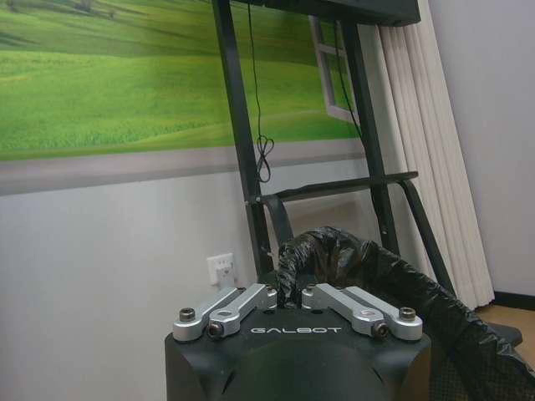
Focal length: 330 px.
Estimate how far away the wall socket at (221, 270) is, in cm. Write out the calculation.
True size: about 7.8 cm
Edge pixels: (209, 273), (234, 269)
Size in the image = sqrt((234 - 209)^2 + (273 - 269)^2) = 25 px
Depth = focal length * true size / size in the image = 330 * 7.8 / 25 = 103.0 cm
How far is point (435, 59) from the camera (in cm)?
135.5
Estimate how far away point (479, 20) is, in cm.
126.6
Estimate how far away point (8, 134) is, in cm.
80.9
